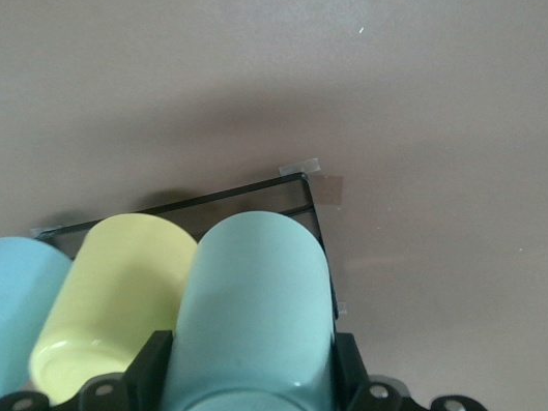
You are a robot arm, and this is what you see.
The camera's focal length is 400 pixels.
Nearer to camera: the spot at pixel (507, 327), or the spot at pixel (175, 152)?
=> spot at pixel (175, 152)
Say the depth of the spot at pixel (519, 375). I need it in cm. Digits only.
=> 37.3
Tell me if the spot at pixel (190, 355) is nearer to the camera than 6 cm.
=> No.
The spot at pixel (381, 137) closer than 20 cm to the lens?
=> No.
